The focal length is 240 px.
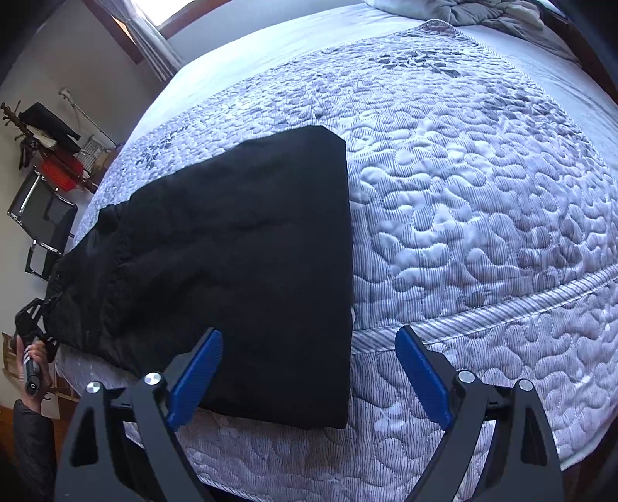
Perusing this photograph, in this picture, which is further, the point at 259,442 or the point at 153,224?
the point at 153,224

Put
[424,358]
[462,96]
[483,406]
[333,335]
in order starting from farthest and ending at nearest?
[462,96]
[333,335]
[424,358]
[483,406]

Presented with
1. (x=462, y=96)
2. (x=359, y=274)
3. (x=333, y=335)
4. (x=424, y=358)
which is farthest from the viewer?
(x=462, y=96)

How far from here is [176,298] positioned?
17.0 centimetres

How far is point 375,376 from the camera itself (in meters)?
0.144

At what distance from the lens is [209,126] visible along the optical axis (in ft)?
1.227

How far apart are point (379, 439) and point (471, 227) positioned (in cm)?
16.3

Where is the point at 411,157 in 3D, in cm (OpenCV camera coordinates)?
(9.1, -9.5, 18.4)

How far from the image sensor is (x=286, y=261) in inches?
6.09

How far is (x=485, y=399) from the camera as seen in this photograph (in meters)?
0.052

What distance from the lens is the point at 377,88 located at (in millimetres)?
254

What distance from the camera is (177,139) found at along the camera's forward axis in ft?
1.345

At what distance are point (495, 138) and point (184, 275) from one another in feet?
1.048

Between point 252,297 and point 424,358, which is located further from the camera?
point 252,297

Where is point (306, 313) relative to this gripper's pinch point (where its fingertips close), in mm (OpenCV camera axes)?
(-4, -6, 15)

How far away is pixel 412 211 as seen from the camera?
170mm

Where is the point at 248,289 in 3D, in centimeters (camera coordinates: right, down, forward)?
(-4.1, 1.8, 15.4)

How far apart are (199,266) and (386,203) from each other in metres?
0.154

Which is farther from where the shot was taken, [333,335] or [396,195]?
[396,195]

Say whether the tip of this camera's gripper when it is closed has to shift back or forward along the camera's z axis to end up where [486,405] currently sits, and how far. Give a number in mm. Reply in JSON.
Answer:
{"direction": "back", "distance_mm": 79}

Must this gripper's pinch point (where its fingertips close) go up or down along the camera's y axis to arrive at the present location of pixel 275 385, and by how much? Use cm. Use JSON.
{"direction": "down", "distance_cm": 3.9}

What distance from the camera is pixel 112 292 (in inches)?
7.10

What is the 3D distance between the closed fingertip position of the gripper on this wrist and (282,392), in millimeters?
47

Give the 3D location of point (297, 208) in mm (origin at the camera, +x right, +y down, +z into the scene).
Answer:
(-9, -39, 166)

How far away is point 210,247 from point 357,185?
0.430ft

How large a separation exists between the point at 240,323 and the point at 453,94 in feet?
1.137

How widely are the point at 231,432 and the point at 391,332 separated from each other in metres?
0.153
